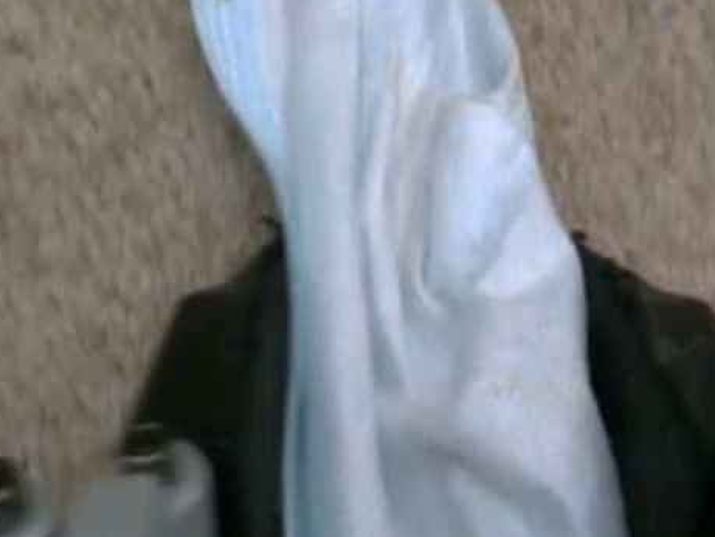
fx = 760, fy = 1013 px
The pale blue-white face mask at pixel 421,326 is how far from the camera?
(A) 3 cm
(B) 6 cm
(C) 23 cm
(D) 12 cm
(D) 12 cm
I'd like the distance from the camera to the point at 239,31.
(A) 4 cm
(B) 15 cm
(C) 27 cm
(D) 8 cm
(B) 15 cm
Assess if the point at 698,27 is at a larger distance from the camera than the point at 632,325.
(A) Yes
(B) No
(A) Yes
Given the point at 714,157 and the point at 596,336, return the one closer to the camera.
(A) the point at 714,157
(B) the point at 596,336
(B) the point at 596,336
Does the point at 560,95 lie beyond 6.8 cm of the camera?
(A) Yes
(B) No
(A) Yes
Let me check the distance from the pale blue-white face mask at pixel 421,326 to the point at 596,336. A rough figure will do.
3 cm
